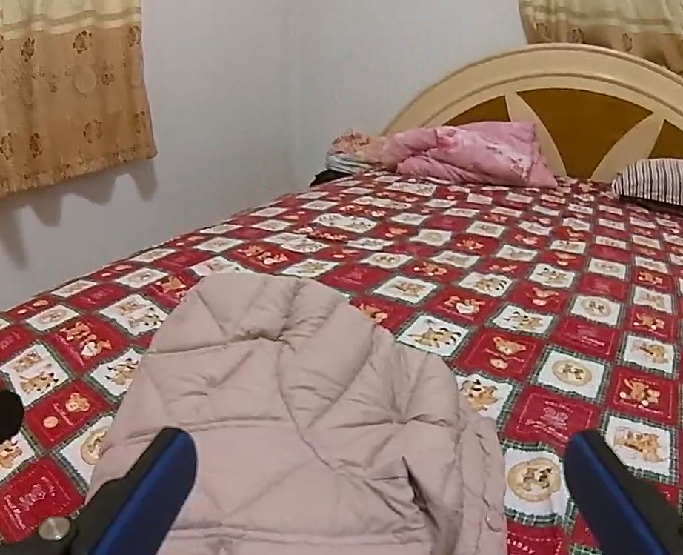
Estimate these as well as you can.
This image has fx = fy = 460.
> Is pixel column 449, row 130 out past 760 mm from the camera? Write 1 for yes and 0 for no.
1
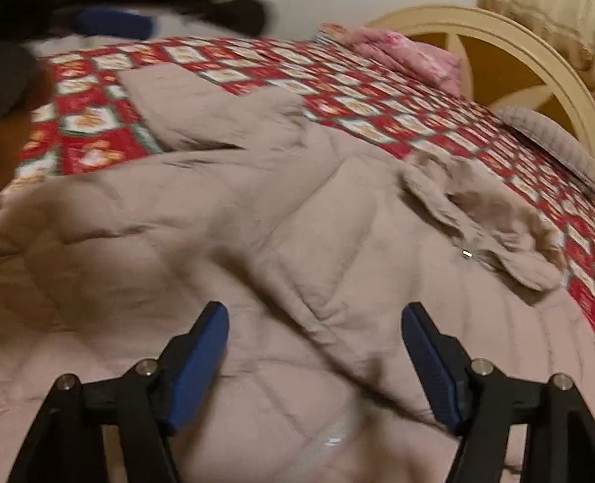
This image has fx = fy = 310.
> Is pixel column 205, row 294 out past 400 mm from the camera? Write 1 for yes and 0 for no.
0
